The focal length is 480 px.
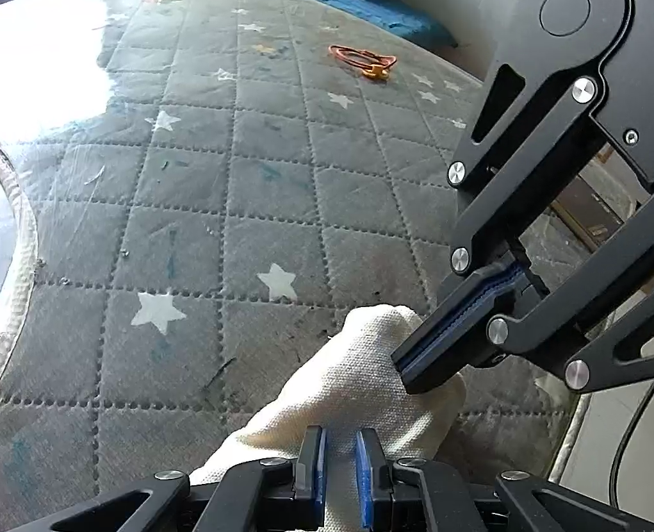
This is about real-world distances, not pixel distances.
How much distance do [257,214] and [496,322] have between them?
15.0 centimetres

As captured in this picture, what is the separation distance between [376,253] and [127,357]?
13.7 cm

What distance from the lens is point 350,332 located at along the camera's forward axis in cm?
17.6

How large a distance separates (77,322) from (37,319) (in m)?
0.02

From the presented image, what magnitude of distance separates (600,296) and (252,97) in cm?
29.1

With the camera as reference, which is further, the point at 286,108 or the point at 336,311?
the point at 286,108

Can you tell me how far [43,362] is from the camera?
16.7 cm

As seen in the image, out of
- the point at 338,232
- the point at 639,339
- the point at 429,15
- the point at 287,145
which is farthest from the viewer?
the point at 429,15

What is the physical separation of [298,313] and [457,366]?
0.08 meters

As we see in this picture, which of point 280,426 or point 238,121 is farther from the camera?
point 238,121

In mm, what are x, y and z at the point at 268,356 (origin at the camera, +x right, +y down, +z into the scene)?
(-25, 37, 195)

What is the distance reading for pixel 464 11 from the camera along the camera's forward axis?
181.6 cm

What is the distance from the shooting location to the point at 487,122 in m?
0.15

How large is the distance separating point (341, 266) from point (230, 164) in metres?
0.10

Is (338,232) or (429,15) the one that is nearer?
(338,232)

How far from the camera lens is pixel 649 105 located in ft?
0.33

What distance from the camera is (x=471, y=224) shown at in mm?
147

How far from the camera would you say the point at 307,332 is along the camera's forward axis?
0.683ft

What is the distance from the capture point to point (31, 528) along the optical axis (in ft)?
0.20

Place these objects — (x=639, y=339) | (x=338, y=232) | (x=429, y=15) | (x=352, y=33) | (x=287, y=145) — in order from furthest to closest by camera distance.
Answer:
(x=429, y=15) > (x=352, y=33) > (x=287, y=145) > (x=338, y=232) > (x=639, y=339)

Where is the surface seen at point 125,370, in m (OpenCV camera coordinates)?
(-0.080, 0.039, 0.174)

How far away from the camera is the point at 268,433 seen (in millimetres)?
157

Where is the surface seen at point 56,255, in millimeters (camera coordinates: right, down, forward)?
(-129, -9, 204)
